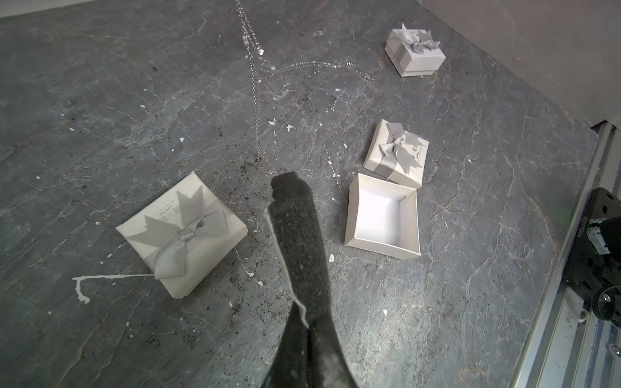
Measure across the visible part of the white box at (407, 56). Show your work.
Physical size ≈ 10.0 cm
Opposite edges: (385, 45), (436, 70)
Apparent size = √((436 − 385)² + (70 − 45)²) = 57 px
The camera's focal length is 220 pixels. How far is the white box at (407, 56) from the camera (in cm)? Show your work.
Depth = focal length × physical size ÷ apparent size = 220 × 10.0 ÷ 57 = 38.6 cm
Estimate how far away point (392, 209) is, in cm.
26.9
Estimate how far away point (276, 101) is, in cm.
31.7
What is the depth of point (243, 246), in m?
0.23
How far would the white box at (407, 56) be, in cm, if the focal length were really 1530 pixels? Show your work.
Depth = focal length × physical size ÷ apparent size = 1530 × 10.0 ÷ 57 = 268.4 cm
